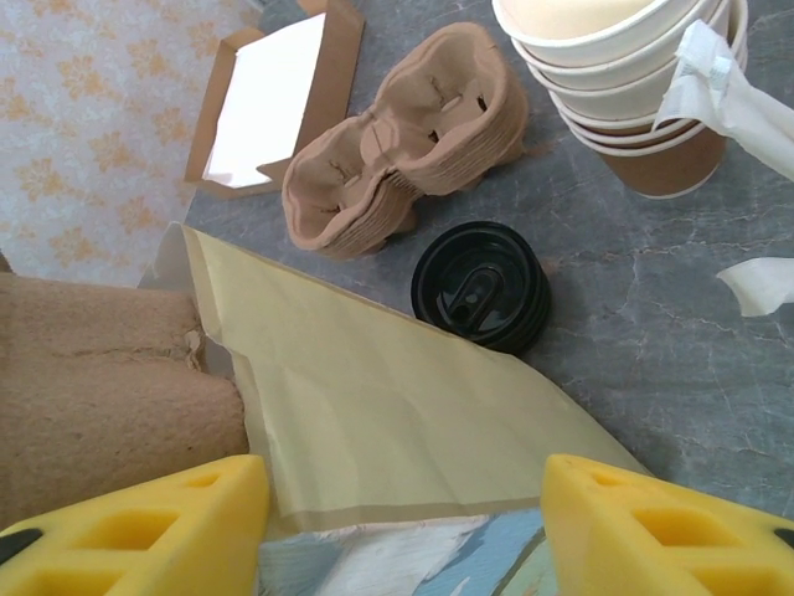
distance from fingertips to the black lid at [480, 284], in metres?
Answer:
around 0.255 meters
